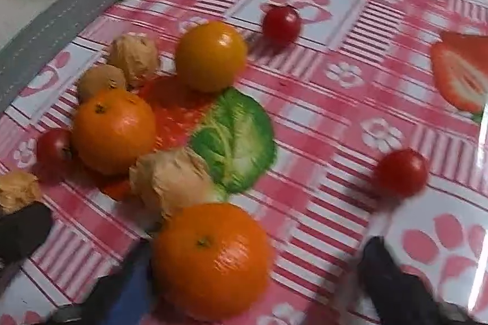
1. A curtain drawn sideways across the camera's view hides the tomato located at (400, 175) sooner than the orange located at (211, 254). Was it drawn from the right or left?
right
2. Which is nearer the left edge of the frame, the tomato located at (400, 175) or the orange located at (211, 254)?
the orange
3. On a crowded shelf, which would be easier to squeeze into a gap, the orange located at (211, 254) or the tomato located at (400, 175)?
the tomato
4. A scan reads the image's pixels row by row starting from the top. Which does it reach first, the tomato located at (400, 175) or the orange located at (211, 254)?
the tomato
